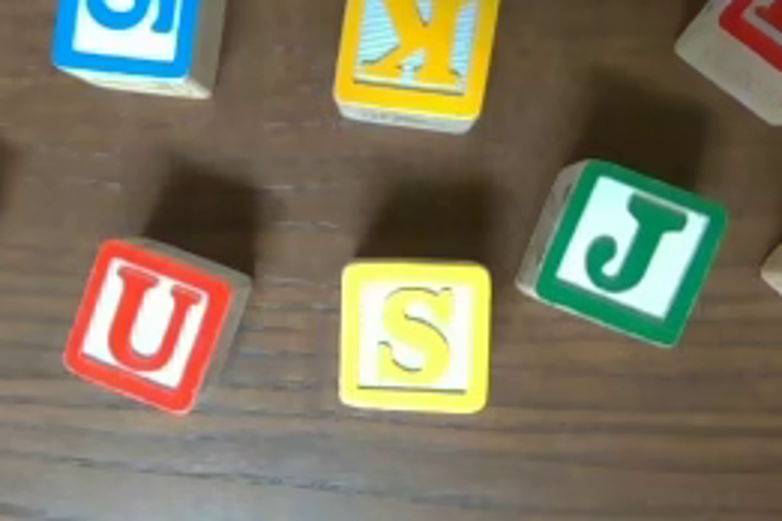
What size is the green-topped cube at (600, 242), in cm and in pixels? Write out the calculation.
Actual span ≈ 3.3 cm
Edges: (542, 220), (704, 281)
Span in pixels = √((704 − 542)² + (281 − 220)²) = 173 px
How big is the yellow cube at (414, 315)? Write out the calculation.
Actual span ≈ 3.1 cm
Edges: (414, 261), (414, 411)
Span in pixels = 411 − 261 = 150 px
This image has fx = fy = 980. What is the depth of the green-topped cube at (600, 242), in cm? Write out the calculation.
Distance = focal length × actual span ÷ span in pixels = 980 × 3.3 ÷ 173 = 18.7 cm
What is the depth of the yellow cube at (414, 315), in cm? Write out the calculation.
Distance = focal length × actual span ÷ span in pixels = 980 × 3.1 ÷ 150 = 20.3 cm
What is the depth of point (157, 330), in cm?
20.6
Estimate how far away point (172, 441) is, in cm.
23.9
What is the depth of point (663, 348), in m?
0.221
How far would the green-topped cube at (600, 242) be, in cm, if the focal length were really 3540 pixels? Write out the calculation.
Distance = focal length × actual span ÷ span in pixels = 3540 × 3.3 ÷ 173 = 67.5 cm
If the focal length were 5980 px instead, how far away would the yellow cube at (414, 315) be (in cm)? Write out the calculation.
Distance = focal length × actual span ÷ span in pixels = 5980 × 3.1 ÷ 150 = 123.6 cm
